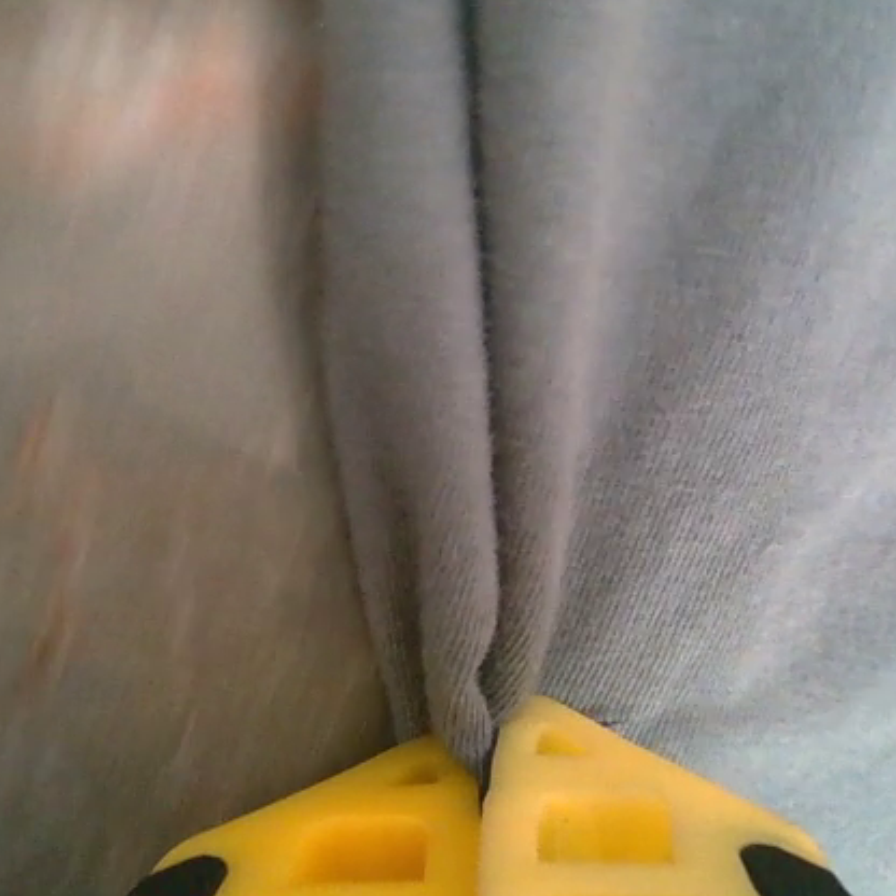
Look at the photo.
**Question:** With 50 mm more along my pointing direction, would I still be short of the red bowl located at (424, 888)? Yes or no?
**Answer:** red bowl not visible

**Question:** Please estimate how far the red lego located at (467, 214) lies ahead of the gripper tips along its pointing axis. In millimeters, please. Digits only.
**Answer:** not found

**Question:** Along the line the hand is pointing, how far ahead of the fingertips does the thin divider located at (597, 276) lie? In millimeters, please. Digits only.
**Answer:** not in this picture

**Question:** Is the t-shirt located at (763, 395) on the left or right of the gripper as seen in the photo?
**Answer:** right

